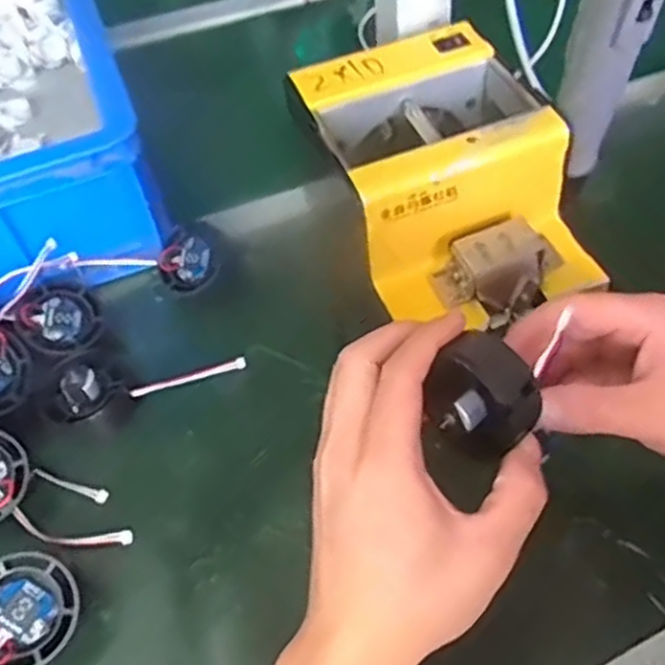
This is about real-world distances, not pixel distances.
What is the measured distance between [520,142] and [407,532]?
0.704ft

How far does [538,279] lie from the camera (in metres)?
0.383

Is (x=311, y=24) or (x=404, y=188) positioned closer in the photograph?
(x=404, y=188)

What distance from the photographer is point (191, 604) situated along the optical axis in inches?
15.51

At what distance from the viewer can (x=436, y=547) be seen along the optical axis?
0.279 meters

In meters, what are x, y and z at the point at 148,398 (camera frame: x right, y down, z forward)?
(-0.115, 0.040, 0.471)

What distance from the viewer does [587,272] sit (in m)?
0.390

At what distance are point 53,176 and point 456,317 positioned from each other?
0.281 meters

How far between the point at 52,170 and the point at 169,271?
102 millimetres

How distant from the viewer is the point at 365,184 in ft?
1.176

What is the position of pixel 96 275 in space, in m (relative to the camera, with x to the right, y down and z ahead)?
(-0.166, -0.043, 0.520)

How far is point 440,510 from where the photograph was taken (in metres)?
0.283

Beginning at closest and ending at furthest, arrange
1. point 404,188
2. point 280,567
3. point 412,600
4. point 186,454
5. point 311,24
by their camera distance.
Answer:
point 412,600 < point 404,188 < point 280,567 < point 186,454 < point 311,24

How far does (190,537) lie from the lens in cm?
41.7

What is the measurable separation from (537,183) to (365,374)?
0.547 ft

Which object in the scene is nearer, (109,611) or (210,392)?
(109,611)

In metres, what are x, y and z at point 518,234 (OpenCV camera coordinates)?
(0.101, -0.054, 0.380)

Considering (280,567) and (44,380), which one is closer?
(280,567)

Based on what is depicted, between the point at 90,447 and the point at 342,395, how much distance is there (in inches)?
8.46

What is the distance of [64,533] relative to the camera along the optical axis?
0.422 m

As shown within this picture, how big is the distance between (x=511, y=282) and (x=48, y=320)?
0.296m

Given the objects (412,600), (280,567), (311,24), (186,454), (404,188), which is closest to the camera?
(412,600)

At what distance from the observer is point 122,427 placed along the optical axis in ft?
1.524
